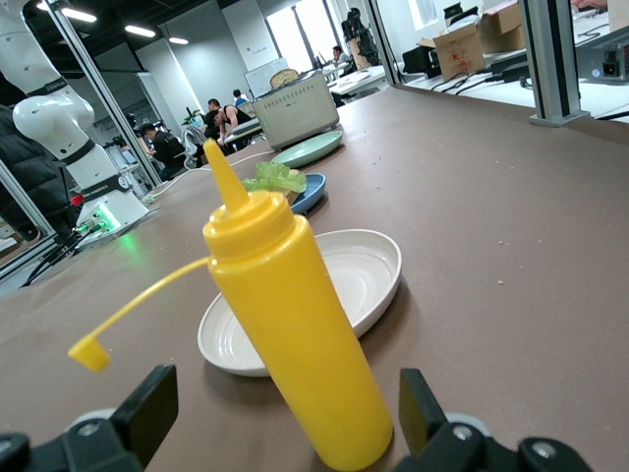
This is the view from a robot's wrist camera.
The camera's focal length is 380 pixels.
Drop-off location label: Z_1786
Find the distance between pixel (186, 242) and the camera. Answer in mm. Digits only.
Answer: 723
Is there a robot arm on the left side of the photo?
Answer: Yes, a white one.
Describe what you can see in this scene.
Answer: A yellow squeeze bottle stands tilted in view on a brown table, in front of a white plate, with more dishes, something leafy and green, and a toaster with bread behind it. A white robot arm is on the left, and dark gripper fingers show at the bottom edge. People are working at desks in the background.
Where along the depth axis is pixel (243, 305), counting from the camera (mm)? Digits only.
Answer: 157
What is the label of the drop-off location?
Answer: The drop-off location label is Z_1786.
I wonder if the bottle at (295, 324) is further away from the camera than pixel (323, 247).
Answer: no
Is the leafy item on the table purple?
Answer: No, it's green.
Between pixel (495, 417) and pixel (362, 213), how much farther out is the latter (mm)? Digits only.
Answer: 316
